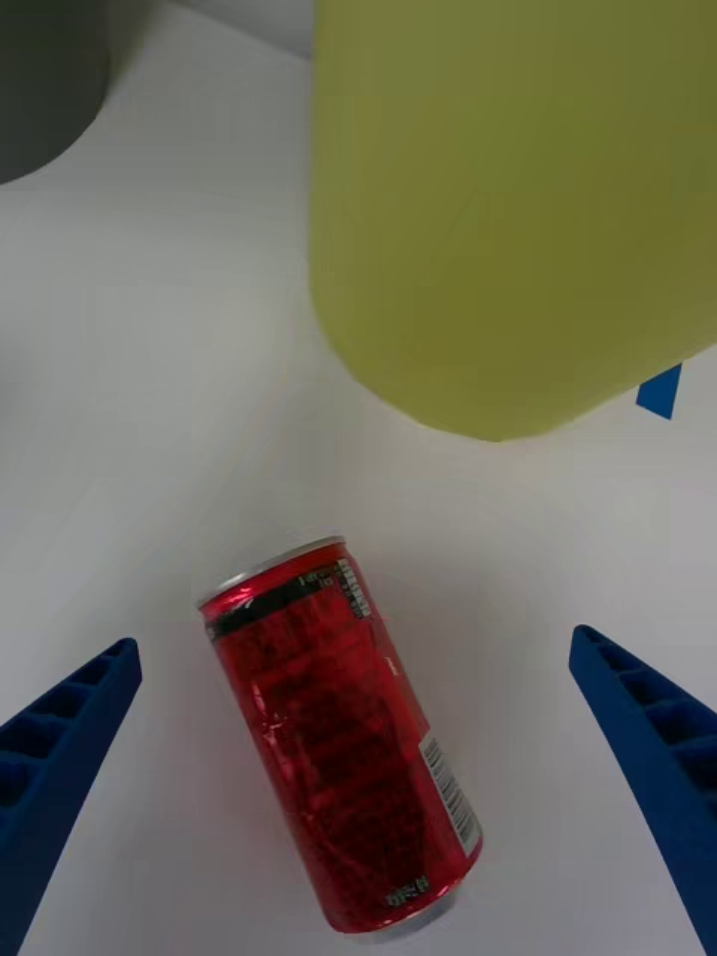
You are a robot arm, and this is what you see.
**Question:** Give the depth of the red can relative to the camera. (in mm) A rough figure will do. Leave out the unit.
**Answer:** 154

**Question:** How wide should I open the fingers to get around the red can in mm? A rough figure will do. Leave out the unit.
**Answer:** 47

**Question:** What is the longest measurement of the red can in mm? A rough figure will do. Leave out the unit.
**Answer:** 102

